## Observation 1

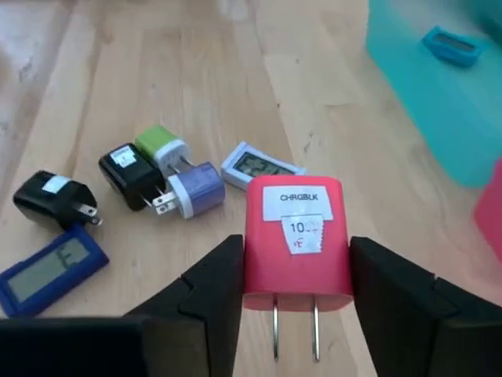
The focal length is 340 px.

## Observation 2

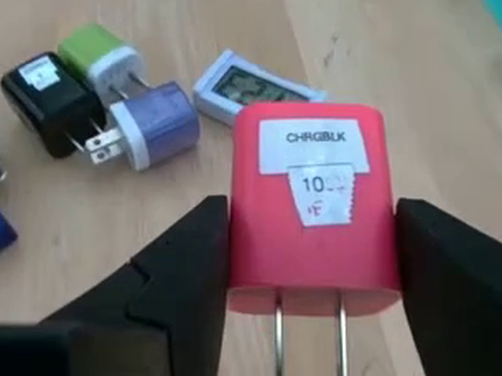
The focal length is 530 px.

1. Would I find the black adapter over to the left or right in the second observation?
Left
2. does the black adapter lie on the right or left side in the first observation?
Left
